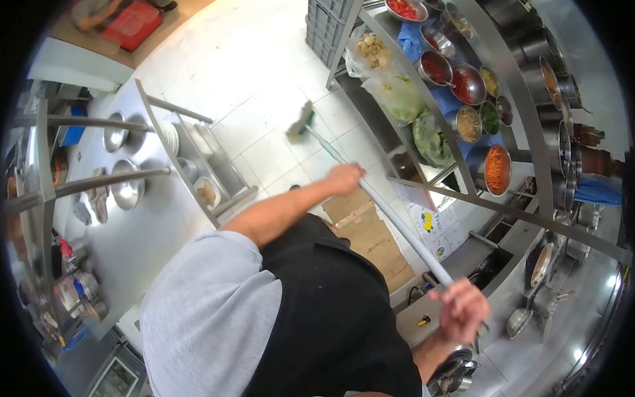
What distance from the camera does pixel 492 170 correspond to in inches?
21.14

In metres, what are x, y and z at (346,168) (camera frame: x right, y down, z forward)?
(0.082, -0.085, 0.575)

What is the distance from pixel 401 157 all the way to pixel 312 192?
38.32 inches

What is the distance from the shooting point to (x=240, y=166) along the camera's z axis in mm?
1433

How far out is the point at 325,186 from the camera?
50.8 centimetres

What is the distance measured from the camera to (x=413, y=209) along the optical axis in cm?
156.4

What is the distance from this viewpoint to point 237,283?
199 millimetres

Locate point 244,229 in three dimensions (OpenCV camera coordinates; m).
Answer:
(-0.139, 0.059, 0.374)

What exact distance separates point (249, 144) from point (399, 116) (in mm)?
1040

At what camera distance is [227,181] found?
1.22 m

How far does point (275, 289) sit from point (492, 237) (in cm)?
193.5

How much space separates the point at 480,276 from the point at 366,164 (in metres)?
1.44

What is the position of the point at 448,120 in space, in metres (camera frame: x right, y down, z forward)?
(0.399, -0.241, 0.513)

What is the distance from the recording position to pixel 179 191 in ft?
1.76

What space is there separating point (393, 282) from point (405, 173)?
999 millimetres

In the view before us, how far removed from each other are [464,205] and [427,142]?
1230 mm

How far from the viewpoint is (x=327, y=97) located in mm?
1376

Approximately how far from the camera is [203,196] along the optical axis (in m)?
0.87
